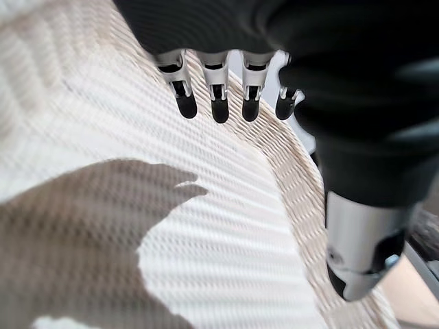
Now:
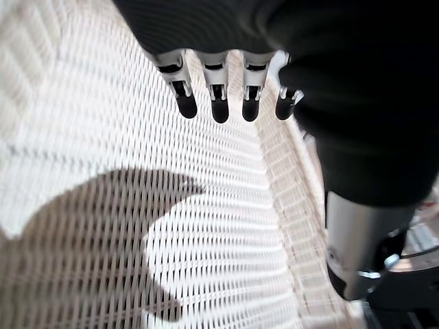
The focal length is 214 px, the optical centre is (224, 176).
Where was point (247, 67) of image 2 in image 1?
on the gripper
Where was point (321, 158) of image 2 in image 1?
on the gripper
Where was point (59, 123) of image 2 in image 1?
[43, 142]
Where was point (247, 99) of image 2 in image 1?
on the gripper
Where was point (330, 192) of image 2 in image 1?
on the gripper
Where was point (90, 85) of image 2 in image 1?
[95, 102]
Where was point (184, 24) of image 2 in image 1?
on the gripper
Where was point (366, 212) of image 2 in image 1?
on the gripper
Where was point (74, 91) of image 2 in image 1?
[73, 106]
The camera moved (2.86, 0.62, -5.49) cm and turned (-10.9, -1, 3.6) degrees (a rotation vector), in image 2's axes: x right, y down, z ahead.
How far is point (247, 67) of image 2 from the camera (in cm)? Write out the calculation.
Same point in image 1: it moves with the camera, so can't triangulate
Depth ≈ 12.2 cm
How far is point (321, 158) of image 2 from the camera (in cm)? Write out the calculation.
Same point in image 1: it moves with the camera, so can't triangulate
Depth ≈ 6.5 cm
